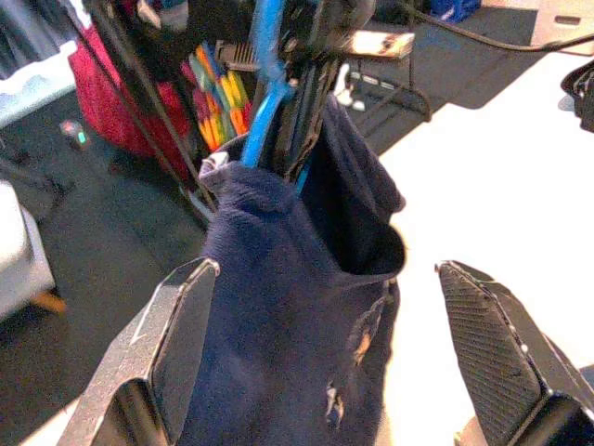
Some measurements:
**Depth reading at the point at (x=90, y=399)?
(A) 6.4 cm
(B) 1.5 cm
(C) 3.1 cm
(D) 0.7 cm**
A

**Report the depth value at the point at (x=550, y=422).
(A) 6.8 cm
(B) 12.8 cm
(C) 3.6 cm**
A

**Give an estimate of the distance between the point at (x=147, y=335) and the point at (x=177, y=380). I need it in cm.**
1.2 cm

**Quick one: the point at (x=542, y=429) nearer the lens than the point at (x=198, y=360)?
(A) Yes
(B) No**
A

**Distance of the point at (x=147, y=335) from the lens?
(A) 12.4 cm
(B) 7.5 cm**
B

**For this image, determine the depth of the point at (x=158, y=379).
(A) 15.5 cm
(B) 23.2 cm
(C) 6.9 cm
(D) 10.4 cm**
C

